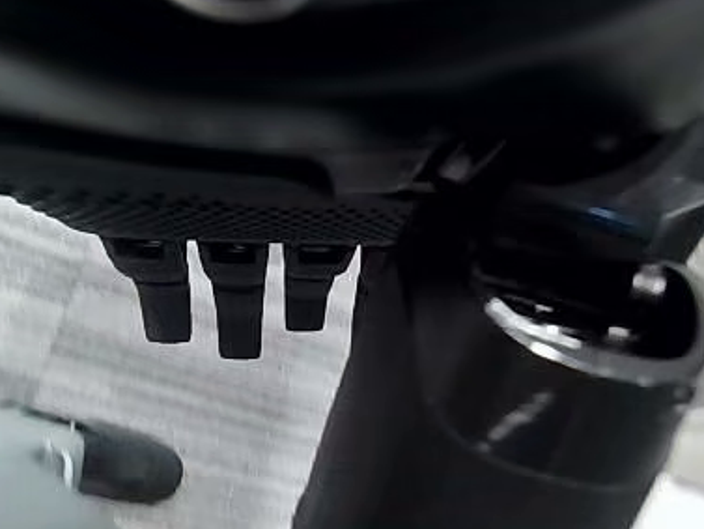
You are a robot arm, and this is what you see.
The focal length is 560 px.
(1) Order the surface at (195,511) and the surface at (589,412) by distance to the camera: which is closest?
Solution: That's the surface at (589,412).
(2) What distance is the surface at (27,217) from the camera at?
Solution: The depth is 0.544 m.
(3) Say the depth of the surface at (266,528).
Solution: Somewhere near 0.547 m.
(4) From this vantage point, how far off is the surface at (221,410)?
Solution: Close to 0.563 m.
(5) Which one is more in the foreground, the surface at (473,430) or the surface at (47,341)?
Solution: The surface at (473,430), it seems.
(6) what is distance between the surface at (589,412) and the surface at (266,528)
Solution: Close to 0.560 m.
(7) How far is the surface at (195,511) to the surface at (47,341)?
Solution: 0.220 m or so.
